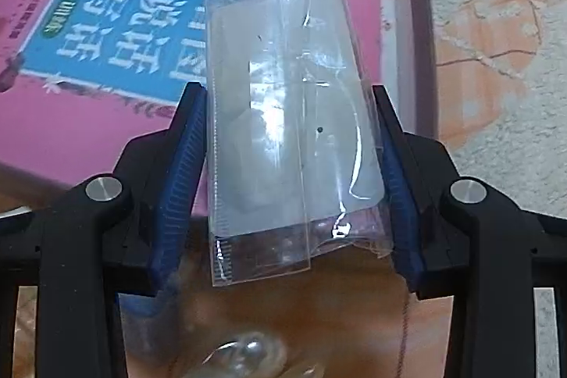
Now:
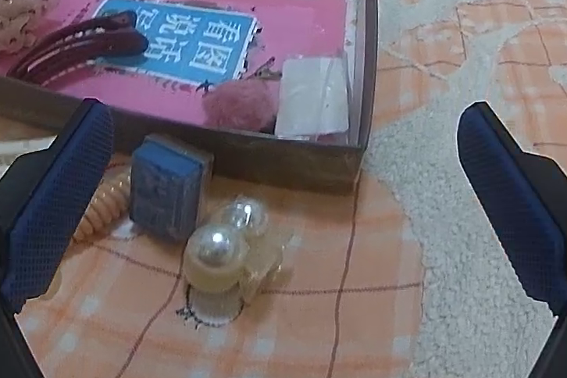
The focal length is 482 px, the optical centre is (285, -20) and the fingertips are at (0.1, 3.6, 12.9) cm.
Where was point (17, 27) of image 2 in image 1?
out of view
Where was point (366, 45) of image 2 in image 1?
[415, 33]
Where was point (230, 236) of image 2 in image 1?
out of view
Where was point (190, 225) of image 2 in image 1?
[174, 339]
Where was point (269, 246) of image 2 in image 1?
out of view
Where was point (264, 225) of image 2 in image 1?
[278, 360]
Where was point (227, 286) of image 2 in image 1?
out of view
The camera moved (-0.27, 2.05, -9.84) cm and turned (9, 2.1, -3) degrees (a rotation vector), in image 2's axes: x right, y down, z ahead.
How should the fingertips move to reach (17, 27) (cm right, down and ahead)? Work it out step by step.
Match in image 1: out of view, so can't triangulate
Depth ≈ 28.5 cm
Right of the camera ≈ -17.9 cm
Down from the camera ≈ 3.1 cm
From the fingertips = (right, down, depth) - fingertips = (-17.9, 3.1, 28.5) - (0.1, 3.6, 12.9) = (-18.0, -0.5, 15.6) cm
Between the fingers? no
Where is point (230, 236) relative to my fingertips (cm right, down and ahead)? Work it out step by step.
Match in image 1: out of view, so can't triangulate
Depth ≈ 17.3 cm
Right of the camera ≈ -2.2 cm
Down from the camera ≈ 10.3 cm
From the fingertips = (right, down, depth) - fingertips = (-2.2, 10.3, 17.3) - (0.1, 3.6, 12.9) = (-2.3, 6.7, 4.4) cm
Between the fingers? no
